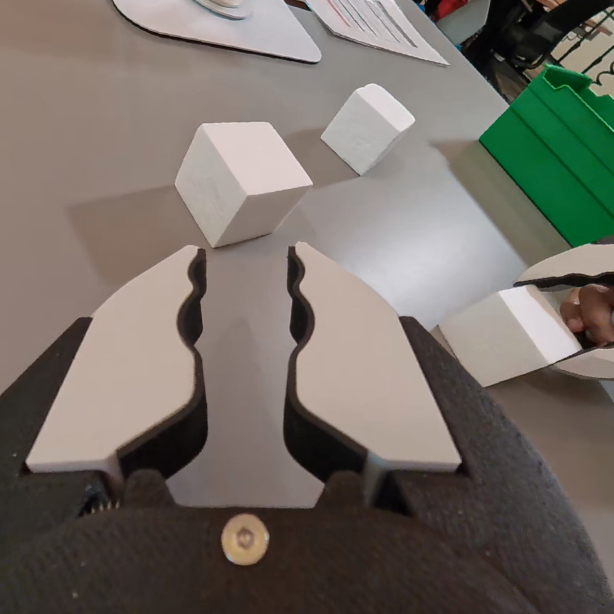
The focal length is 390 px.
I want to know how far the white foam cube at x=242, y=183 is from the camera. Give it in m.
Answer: 0.181 metres
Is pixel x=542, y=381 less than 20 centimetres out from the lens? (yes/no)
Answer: No
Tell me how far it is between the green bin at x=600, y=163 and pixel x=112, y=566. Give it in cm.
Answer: 57.1 centimetres
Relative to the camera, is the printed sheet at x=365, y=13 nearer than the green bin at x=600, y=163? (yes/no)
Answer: No
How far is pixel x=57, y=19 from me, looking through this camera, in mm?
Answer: 225 millimetres
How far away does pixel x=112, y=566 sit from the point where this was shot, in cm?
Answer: 4.7 centimetres
